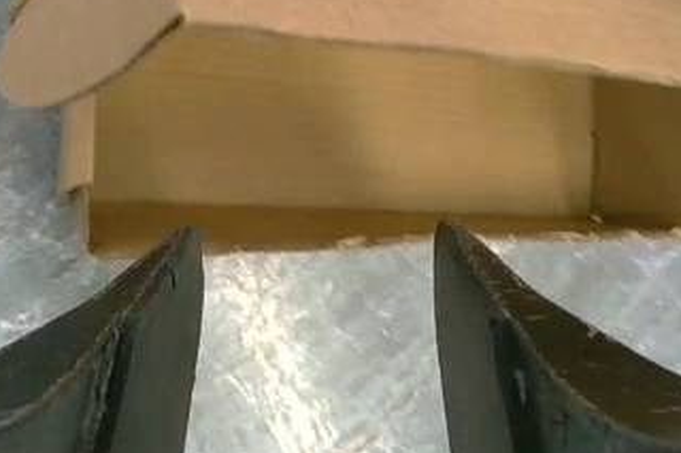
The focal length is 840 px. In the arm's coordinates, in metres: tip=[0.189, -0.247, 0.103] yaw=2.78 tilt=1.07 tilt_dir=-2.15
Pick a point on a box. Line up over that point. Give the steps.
Box: at (307, 28)
Going straight down, the gripper lands at: (228, 258)
Gap right in the picture: about -0.024 m (measured parallel to the ground, though from here the point appears right of the landing spot)
Gap up in the picture: about 0.021 m
Picture right, in the arm's axes = (cos(yaw), sin(yaw)) = (cos(2.78), sin(2.78)) = (-0.935, 0.354)
Picture up, in the arm's axes = (-sin(yaw), cos(yaw)) = (-0.354, -0.935)
Move = gap right * picture right + gap up * picture up = -0.024 * (-0.935, 0.354) + 0.021 * (-0.354, -0.935) = (0.015, -0.028) m
New position = tip + move = (0.189, -0.247) + (0.015, -0.028) = (0.204, -0.275) m
Distance to move = sqrt(0.015^2 + (-0.028)^2) = 0.032 m
Already lined up (within 0.02 m)? 0.032 >= 0.02, so no
